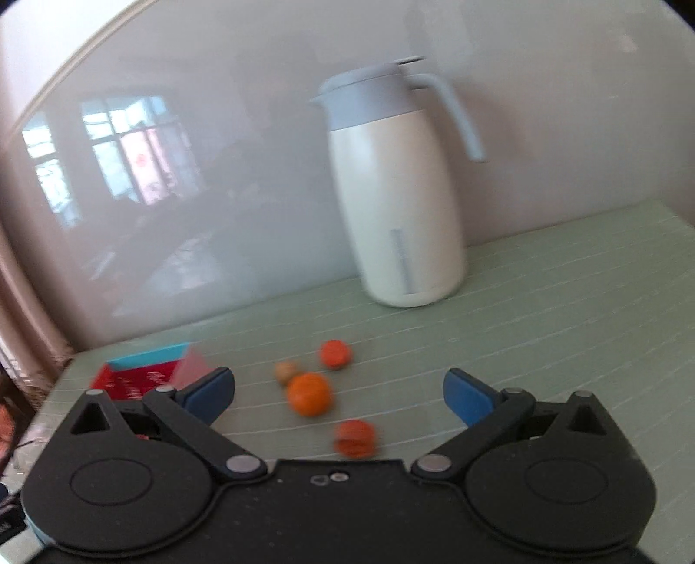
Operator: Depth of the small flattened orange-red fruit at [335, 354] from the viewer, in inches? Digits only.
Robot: 12.5
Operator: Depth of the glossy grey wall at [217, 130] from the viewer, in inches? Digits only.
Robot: 15.3
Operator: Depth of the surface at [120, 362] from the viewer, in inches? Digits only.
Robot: 14.3
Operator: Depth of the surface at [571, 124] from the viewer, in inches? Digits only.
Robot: 13.6
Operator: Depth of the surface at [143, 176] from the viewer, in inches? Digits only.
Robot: 16.6
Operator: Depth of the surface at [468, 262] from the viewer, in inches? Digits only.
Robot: 16.1
